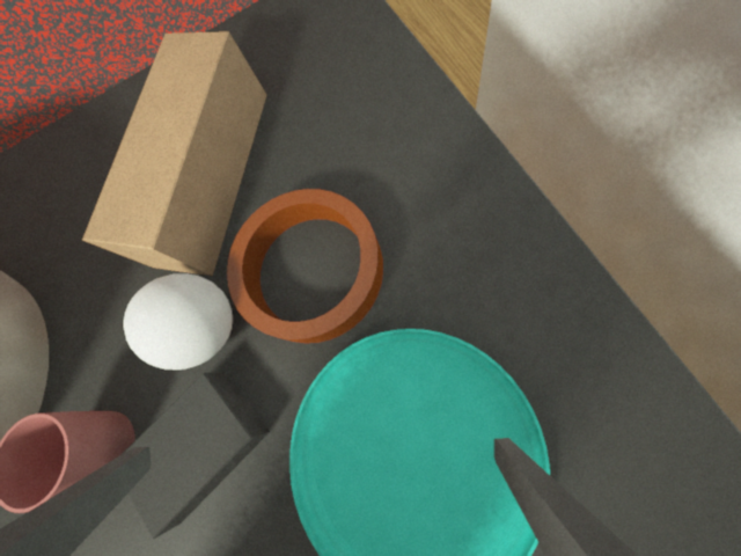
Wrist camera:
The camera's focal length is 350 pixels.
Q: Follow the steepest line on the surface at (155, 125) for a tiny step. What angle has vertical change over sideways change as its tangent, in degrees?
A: 0 degrees.
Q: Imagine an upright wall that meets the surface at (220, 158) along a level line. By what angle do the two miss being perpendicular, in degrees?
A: 90 degrees.
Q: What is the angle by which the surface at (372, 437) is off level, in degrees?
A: 0 degrees.
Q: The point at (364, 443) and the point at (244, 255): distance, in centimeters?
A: 13.4 cm.
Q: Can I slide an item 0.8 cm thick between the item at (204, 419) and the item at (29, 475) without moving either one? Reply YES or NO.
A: NO.
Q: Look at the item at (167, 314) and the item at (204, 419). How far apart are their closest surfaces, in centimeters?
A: 0.6 cm.
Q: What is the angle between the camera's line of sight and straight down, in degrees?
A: 19 degrees.
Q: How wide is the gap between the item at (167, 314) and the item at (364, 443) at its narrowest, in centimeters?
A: 5.9 cm.
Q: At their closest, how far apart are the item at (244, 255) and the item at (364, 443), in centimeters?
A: 1.1 cm.
